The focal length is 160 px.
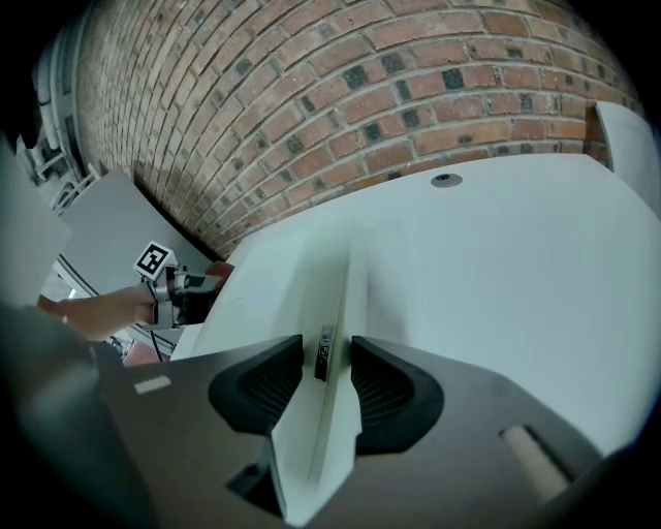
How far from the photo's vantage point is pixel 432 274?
154 mm

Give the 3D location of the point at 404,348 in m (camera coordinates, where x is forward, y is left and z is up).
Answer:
(0.084, -0.046, -0.053)

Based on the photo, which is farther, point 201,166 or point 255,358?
point 201,166

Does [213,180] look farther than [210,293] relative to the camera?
Yes

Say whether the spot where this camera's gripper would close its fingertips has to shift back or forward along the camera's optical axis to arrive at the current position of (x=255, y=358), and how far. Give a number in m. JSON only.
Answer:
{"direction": "back", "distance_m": 0.035}

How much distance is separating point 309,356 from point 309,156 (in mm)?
408

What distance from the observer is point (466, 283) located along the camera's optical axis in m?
0.127

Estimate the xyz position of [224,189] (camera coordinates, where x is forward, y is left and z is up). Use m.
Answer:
(0.462, 0.374, 0.259)

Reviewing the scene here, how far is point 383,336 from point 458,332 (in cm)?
7.0

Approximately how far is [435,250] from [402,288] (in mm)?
65

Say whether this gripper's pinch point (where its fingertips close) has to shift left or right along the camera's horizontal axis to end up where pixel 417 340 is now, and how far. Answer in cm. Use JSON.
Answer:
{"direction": "right", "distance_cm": 8.7}

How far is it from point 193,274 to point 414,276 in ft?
1.156

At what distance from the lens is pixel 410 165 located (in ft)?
0.991

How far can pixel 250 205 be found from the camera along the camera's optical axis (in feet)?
1.638

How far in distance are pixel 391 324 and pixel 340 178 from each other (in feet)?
1.183

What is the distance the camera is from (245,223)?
0.578 m

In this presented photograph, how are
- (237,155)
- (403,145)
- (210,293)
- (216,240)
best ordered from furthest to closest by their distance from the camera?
(216,240), (237,155), (403,145), (210,293)

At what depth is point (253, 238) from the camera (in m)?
0.572

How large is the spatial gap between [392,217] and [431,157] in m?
0.201

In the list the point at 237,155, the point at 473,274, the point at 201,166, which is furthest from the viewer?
the point at 201,166

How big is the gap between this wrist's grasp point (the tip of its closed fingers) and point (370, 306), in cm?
8.4

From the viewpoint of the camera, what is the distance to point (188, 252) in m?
0.667

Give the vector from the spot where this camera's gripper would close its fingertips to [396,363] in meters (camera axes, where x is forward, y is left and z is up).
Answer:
(-0.039, -0.040, 0.002)

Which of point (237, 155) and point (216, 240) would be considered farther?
point (216, 240)

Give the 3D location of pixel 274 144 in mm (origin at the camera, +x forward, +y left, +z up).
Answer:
(326, 141, 299)

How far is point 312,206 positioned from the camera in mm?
454

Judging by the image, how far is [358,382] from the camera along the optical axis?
9.4cm
